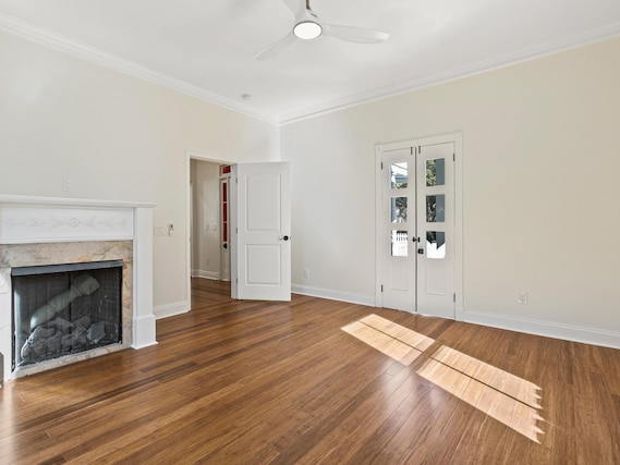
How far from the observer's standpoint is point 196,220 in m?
7.70

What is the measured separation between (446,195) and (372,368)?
2.46 metres

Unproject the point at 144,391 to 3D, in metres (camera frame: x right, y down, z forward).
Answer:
(-1.19, 1.14, 2.40)

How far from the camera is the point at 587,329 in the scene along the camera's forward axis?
11.3 ft

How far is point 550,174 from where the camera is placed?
3616mm

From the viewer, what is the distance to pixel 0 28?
305cm

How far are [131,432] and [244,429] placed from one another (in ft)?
2.12

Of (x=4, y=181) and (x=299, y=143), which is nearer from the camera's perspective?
(x=4, y=181)

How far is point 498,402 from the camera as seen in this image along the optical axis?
7.54ft

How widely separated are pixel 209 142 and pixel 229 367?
3.29 metres

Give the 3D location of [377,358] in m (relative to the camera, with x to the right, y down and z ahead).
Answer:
(0.60, 1.13, 3.02)

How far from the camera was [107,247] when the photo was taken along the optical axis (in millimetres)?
3116

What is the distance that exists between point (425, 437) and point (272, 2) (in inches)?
136

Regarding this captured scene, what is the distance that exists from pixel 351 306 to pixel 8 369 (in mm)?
3736

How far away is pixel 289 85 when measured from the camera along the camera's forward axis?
4.63 meters

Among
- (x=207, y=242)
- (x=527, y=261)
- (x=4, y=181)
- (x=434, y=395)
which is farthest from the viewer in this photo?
(x=207, y=242)

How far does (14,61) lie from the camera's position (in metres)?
3.14

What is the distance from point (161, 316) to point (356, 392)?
9.52 feet

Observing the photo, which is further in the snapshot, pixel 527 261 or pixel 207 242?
pixel 207 242

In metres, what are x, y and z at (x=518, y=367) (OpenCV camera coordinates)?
(1.74, 1.13, 2.86)

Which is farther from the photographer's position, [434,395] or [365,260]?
[365,260]

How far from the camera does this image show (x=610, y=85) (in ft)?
10.9

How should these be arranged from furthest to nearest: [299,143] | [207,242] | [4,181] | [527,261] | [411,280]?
1. [207,242]
2. [299,143]
3. [411,280]
4. [527,261]
5. [4,181]
